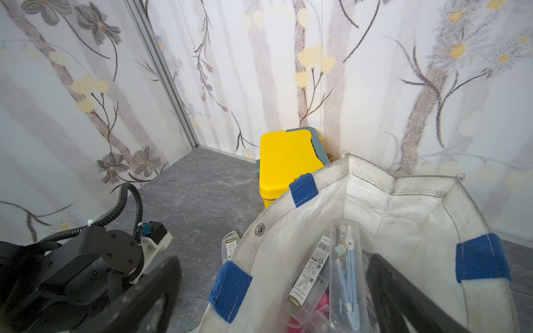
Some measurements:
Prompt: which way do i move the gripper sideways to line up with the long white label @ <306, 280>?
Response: Right

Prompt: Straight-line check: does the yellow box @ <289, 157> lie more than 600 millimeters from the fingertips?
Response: No

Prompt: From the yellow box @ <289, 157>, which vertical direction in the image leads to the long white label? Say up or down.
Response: Down

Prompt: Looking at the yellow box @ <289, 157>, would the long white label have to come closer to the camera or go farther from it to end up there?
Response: Farther

